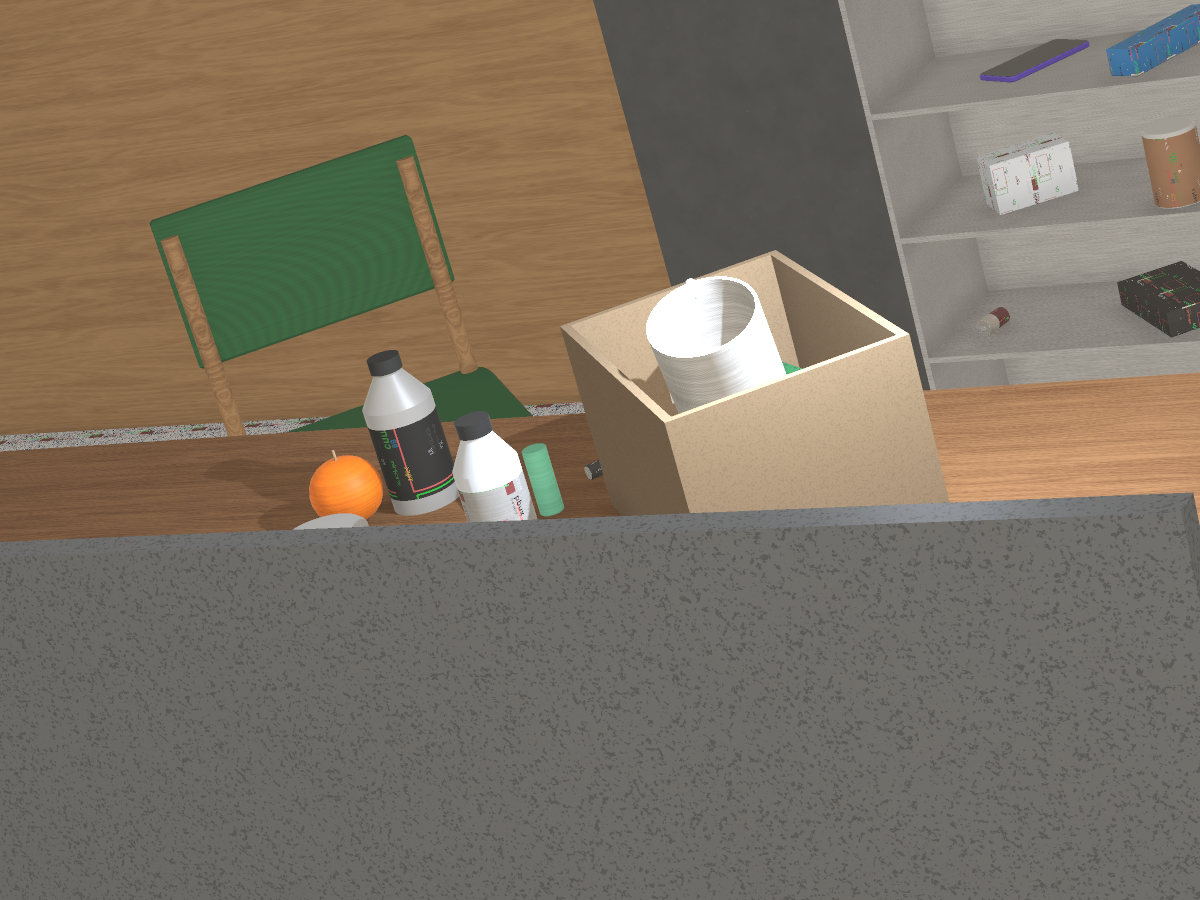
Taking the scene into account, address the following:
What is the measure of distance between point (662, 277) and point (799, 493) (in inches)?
118.87

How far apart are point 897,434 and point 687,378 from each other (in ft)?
0.544

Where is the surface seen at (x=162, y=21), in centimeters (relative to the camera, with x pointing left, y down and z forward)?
(89.6, -87.7, 523.3)

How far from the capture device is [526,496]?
213.5 centimetres

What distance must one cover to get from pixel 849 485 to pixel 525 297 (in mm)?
3200

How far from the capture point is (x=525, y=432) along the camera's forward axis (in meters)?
2.451

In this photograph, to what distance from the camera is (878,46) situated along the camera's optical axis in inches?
144.60

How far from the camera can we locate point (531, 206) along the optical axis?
5006mm

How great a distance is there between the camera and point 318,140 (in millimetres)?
5181

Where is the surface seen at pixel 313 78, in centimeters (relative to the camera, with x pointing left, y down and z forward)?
(57.3, -74.4, 511.7)

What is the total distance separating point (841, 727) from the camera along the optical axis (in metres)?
1.270

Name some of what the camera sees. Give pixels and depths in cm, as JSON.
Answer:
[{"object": "cylinder", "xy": [543, 479], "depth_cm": 222.8}]

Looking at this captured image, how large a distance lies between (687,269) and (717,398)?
2.694 m

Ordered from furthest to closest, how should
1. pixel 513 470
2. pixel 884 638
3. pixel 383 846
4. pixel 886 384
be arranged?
1. pixel 513 470
2. pixel 886 384
3. pixel 383 846
4. pixel 884 638

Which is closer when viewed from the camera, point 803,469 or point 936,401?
point 803,469

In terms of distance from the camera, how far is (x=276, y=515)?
2.425 metres

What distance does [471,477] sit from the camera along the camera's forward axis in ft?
6.925

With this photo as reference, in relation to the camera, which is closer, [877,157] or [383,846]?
[383,846]
